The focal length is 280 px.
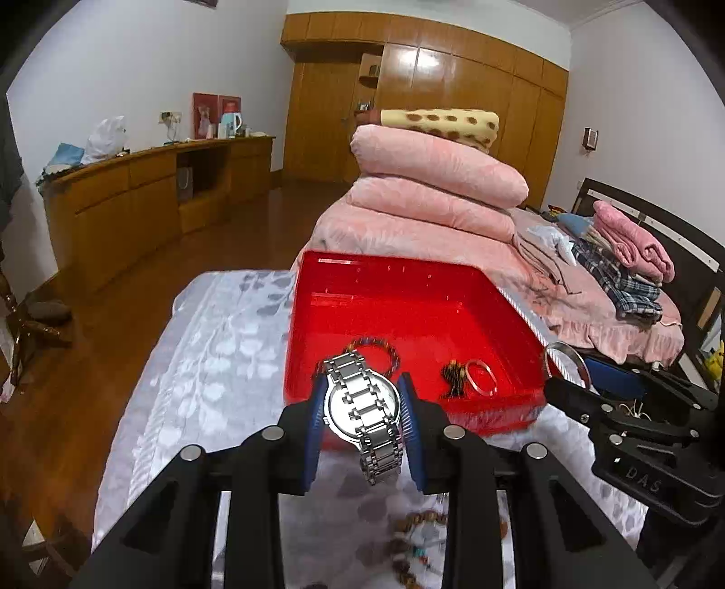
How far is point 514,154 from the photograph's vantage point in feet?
8.506

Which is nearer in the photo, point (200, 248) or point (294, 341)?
point (294, 341)

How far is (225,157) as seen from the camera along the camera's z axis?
1.718m

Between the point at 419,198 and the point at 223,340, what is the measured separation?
80.0 cm

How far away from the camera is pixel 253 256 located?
1.476m

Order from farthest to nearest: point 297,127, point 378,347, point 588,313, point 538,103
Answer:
point 297,127 → point 538,103 → point 588,313 → point 378,347

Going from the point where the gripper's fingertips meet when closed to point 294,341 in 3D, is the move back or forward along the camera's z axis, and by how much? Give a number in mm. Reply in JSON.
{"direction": "forward", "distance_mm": 94}

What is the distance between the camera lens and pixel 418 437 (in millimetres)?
77

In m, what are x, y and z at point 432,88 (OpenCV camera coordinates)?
(0.786, -2.491, 2.337)

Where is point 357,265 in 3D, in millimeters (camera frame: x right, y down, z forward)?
(-7, -56, 357)

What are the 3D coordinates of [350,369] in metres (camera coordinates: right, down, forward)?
(-0.005, 0.025, 0.114)

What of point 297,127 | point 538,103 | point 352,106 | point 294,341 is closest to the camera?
point 294,341

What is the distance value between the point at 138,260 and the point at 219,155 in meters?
1.066

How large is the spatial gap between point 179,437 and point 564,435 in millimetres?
378

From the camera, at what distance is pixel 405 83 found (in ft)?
7.718

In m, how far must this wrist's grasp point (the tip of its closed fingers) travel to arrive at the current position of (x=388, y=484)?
0.113

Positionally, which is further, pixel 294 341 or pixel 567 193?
pixel 567 193

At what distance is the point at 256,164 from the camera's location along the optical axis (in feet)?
7.076

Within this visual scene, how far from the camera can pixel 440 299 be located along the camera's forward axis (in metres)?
0.402

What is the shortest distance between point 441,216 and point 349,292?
66.6 centimetres

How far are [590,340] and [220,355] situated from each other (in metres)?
1.130

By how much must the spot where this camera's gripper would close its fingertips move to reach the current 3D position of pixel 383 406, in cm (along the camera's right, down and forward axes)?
(0.8, 0.3, -2.7)

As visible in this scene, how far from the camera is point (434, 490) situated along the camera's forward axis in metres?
0.063

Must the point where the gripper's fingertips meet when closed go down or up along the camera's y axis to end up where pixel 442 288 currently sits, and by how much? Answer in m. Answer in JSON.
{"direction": "up", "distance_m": 0.064}

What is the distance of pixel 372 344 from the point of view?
0.309m

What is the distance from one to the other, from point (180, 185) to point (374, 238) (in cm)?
146.8

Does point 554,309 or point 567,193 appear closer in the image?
point 554,309
